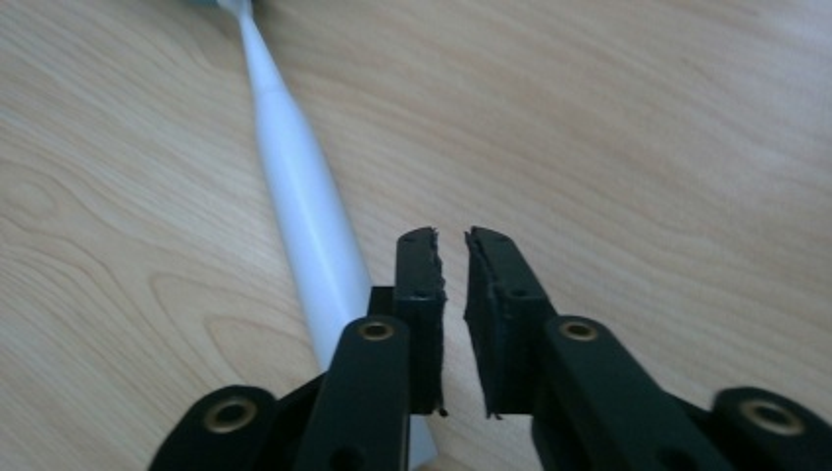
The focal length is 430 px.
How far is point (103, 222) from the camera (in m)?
0.166
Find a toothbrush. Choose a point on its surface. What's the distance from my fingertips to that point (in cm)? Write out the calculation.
Where the fingertips would meet: at (449, 260), depth ~ 11.2 cm
Toothbrush: at (330, 273), depth ~ 14.7 cm
Ahead = object depth - fingertip depth = 14.7 - 11.2 = 3.5 cm
Right of the fingertips ~ -3.8 cm
Down from the fingertips ~ 0.7 cm
Straight-line distance = sqrt(ahead**2 + right**2 + down**2) = sqrt(3.5**2 + (-3.8)**2 + 0.7**2) = 5.2 cm
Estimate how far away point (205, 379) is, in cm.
14.2
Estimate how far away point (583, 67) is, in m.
0.209
